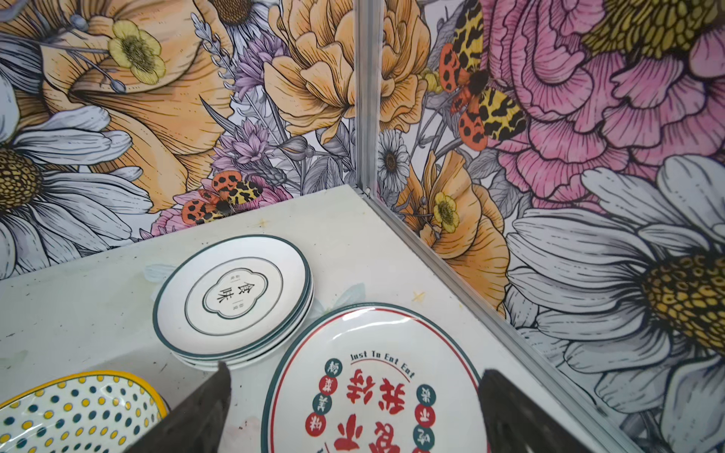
I want to know how far the red-lettered plate at (377, 387) is from the spot at (211, 309). Give it in millimetres. Just the number. 212
I'd like the distance from the camera to the spot at (359, 110). Give it in millimetres. Just the number. 520
I want to know how far the red-lettered plate at (377, 387) is from the camera. Give it in millimetres. Just the number. 254
Determine the distance from the spot at (184, 231) to the spot at (514, 216). Give it in millimetres. Just the number. 528
Tell me whether the spot at (493, 259) is closer to the camera than the spot at (211, 309). Answer yes or no. No
Nearer to camera: the spot at (514, 216), or the spot at (451, 421)? spot at (451, 421)
